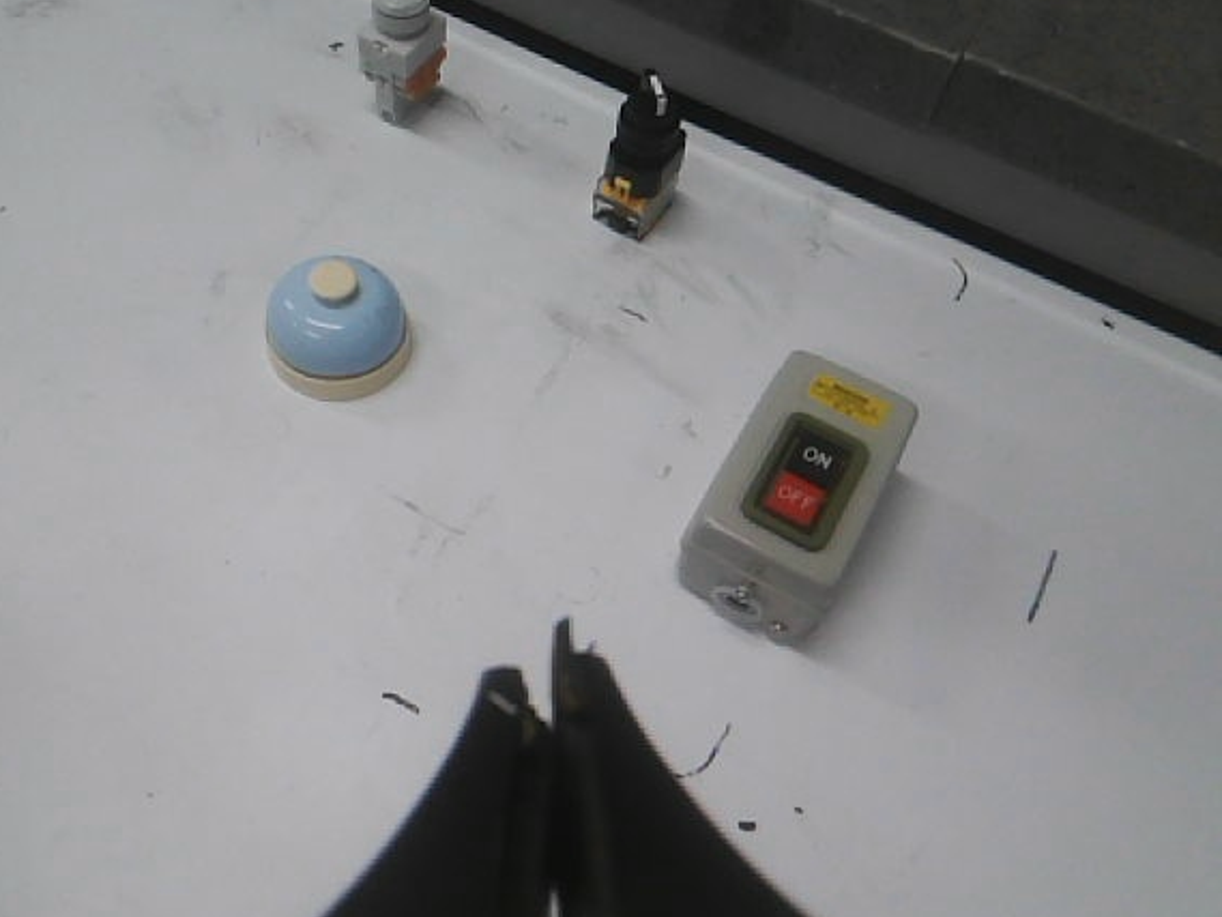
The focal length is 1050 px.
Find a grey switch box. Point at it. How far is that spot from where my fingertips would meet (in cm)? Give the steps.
Where the fingertips would meet: at (555, 746), depth ≈ 11.7 cm
Grey switch box: at (784, 512), depth ≈ 37.8 cm
Ahead = object depth − fingertip depth = 37.8 − 11.7 = 26.1 cm
Right of the fingertips ≈ 8.9 cm
Down from the fingertips ≈ -1.2 cm
Distance = √(ahead² + right² + down²) = √(26.1² + 8.9² + (-1.2)²) = 27.6 cm
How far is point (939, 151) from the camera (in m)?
0.51
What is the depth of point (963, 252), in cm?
52.5
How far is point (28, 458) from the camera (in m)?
0.43
